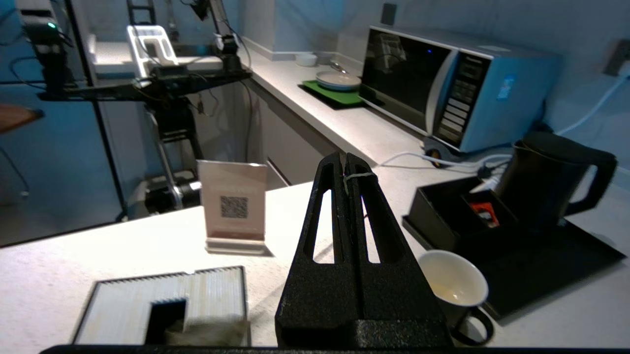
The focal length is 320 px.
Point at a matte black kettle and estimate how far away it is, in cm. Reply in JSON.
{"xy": [552, 161], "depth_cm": 54.3}
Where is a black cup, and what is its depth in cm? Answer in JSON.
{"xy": [456, 279], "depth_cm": 43.3}
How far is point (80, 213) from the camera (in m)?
1.651
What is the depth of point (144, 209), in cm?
151.1
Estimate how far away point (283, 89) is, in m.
1.322
